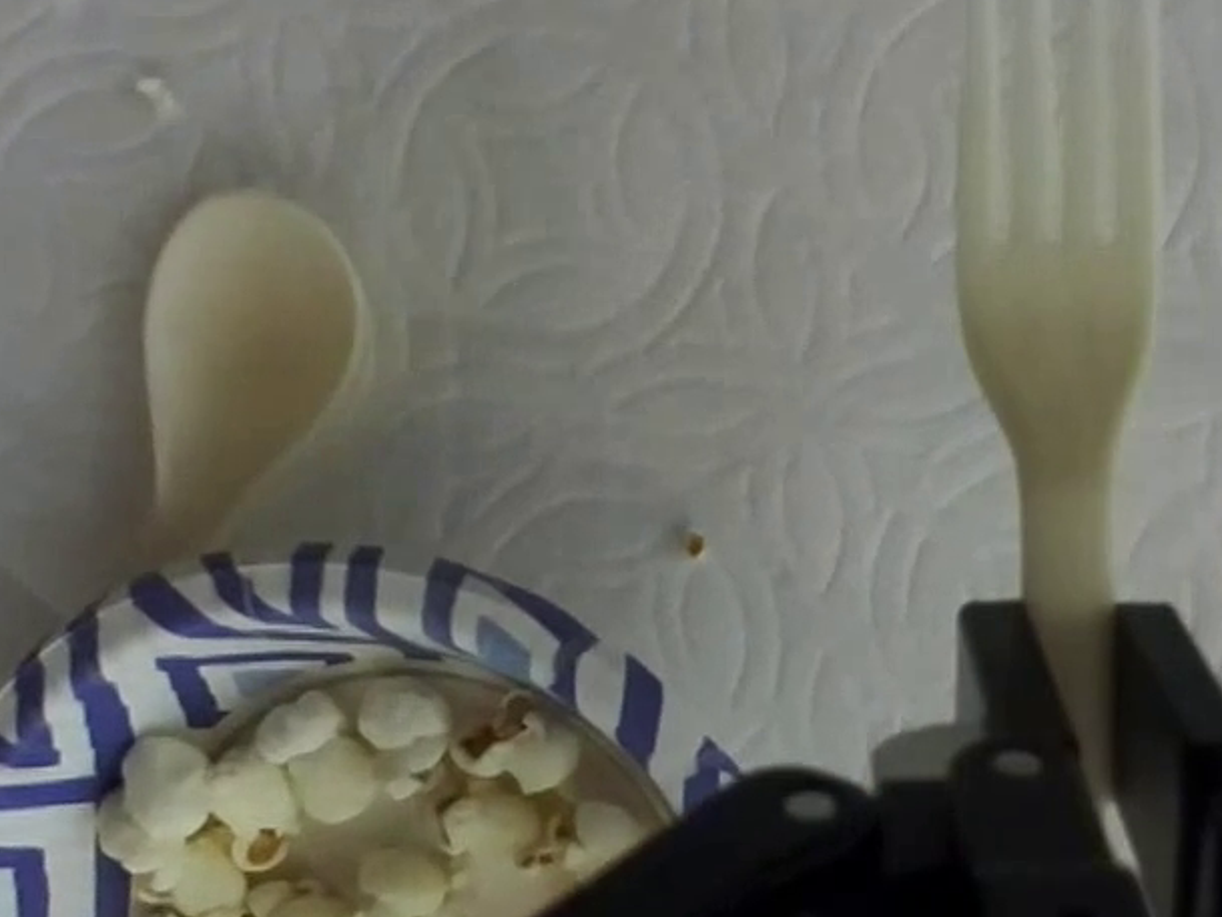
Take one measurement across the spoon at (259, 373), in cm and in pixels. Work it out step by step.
Actual size ≈ 3.5 cm
Opposite edges: (144, 376), (354, 372)
Size in the image = √((354 − 144)² + (376 − 372)²) = 210 px
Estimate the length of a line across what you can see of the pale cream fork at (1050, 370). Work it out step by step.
Actual size ≈ 2.0 cm
Opposite edges: (972, 370), (1144, 370)
Size in the image = 1144 − 972 = 172 px
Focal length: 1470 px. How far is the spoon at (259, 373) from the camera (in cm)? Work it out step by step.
Distance from the camera = focal length × actual size ÷ size in the image = 1470 × 3.5 ÷ 210 = 24.5 cm
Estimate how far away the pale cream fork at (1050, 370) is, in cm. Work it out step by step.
Distance from the camera = focal length × actual size ÷ size in the image = 1470 × 2.0 ÷ 172 = 17.1 cm
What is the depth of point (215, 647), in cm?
22.2
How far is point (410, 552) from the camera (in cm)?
21.6
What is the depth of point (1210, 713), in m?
0.14
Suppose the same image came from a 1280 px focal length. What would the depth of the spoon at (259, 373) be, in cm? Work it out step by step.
Distance from the camera = focal length × actual size ÷ size in the image = 1280 × 3.5 ÷ 210 = 21.3 cm
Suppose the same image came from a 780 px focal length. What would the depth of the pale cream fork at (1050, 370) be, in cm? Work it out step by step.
Distance from the camera = focal length × actual size ÷ size in the image = 780 × 2.0 ÷ 172 = 9.1 cm
